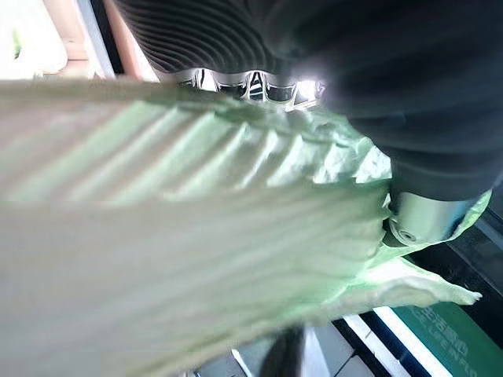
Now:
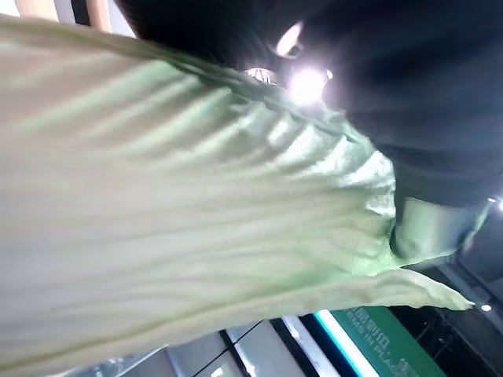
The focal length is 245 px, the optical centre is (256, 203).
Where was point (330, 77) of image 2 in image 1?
moved
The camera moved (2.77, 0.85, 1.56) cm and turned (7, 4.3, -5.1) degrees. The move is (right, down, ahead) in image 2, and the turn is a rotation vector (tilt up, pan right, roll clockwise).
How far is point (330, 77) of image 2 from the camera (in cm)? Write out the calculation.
Same point in image 1: it moved, so can't triangulate
Depth ~ 6.3 cm
